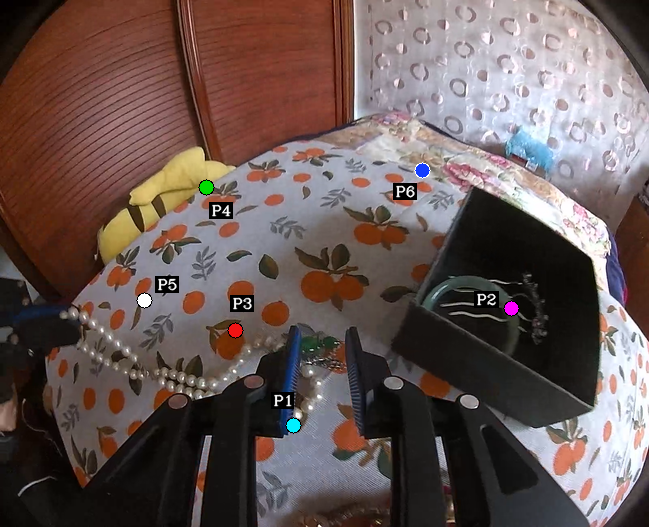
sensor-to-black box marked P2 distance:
13.3 cm
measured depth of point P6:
83.8 cm
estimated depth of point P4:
28.0 cm
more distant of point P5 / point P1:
point P5
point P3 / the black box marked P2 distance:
19.0 cm
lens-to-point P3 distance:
16.2 cm
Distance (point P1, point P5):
16.5 cm
